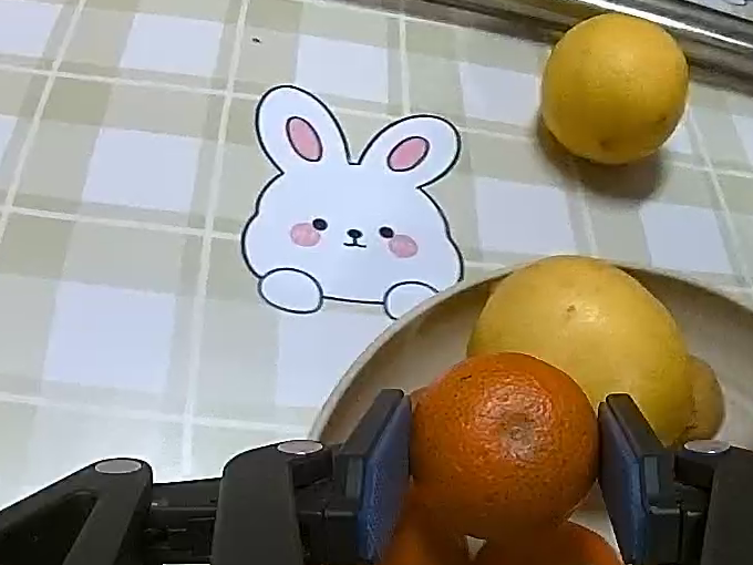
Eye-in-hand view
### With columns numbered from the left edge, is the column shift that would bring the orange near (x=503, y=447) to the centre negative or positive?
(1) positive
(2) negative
(2)

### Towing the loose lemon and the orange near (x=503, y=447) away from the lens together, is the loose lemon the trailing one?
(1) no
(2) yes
(1)

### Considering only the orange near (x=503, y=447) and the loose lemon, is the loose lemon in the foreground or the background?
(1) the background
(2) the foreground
(1)

